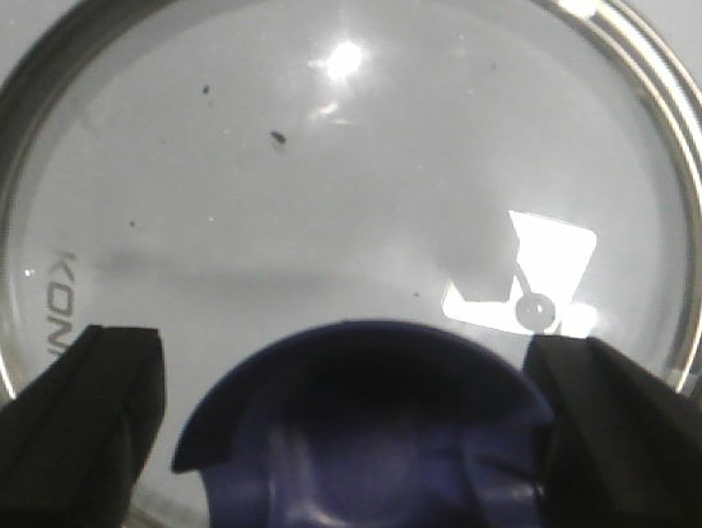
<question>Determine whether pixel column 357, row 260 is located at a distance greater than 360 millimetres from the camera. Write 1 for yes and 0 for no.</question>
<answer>0</answer>
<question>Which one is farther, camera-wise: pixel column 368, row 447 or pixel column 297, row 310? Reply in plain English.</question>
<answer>Pixel column 297, row 310 lies farther out.</answer>
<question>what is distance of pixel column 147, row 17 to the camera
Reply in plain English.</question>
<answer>The camera is 124 millimetres from pixel column 147, row 17.</answer>
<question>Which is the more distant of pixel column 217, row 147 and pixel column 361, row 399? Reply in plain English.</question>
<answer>Pixel column 217, row 147 is the more distant one.</answer>
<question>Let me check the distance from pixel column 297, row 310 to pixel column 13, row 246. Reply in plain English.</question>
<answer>~67 millimetres</answer>
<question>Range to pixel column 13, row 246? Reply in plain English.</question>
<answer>Its depth is about 143 millimetres.</answer>
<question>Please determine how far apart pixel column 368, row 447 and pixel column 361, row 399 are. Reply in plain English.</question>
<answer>It's about 10 millimetres.</answer>
